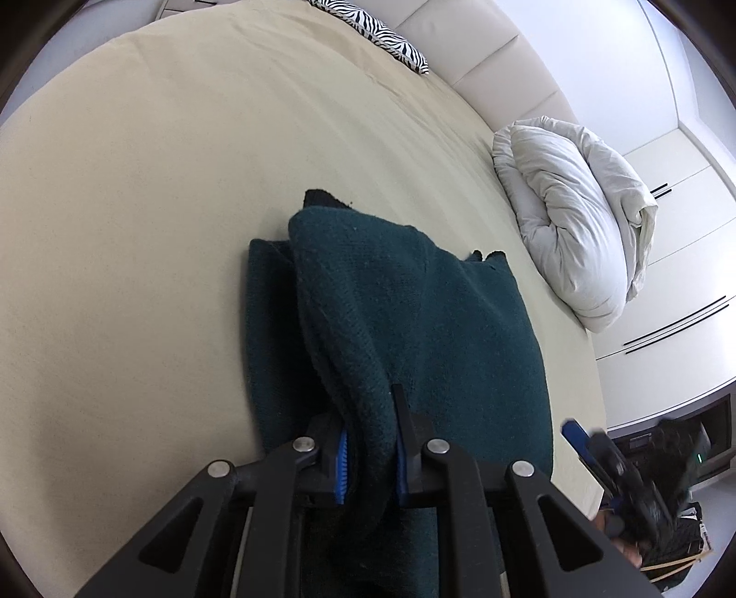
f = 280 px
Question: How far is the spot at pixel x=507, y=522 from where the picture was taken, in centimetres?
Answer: 5.4 cm

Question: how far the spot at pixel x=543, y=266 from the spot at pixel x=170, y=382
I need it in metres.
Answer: 0.685 m

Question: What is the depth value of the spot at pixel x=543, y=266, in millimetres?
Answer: 554 mm

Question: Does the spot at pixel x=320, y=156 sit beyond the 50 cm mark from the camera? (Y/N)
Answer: N

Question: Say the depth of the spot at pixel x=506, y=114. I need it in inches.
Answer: 45.9 in

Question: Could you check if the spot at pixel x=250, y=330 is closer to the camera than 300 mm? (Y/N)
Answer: Y

